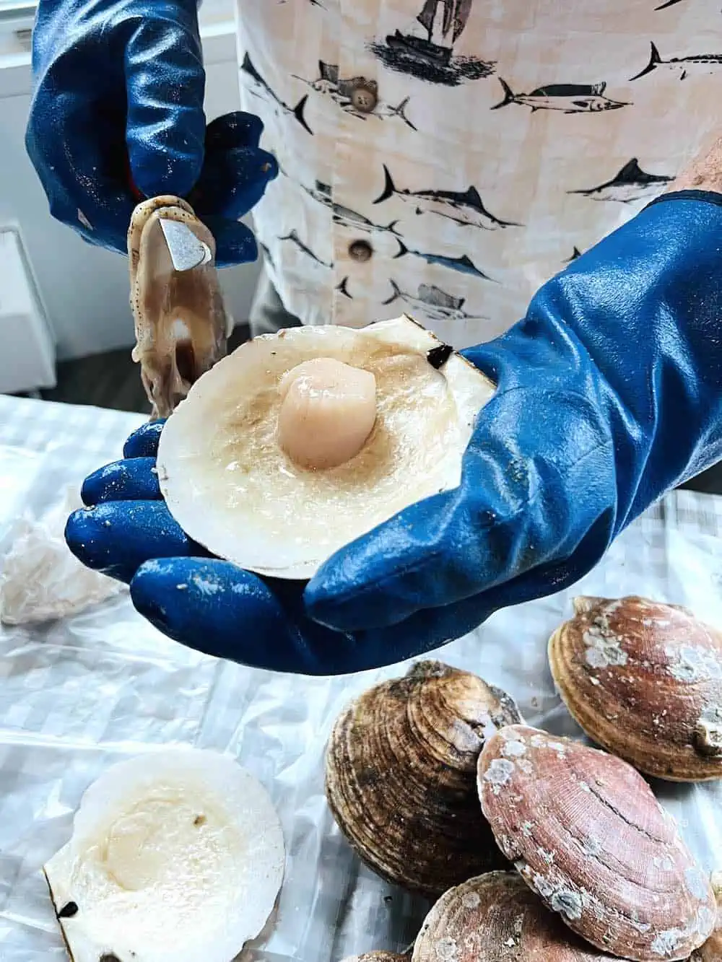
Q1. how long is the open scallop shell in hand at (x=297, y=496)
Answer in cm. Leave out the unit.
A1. 13.9

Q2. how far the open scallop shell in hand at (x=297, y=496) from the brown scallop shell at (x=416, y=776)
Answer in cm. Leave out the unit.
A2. 14.4

